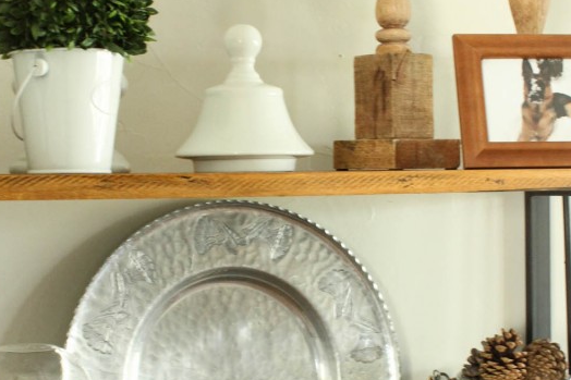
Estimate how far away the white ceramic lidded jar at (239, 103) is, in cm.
106.9
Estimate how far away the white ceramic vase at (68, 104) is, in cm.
93.5
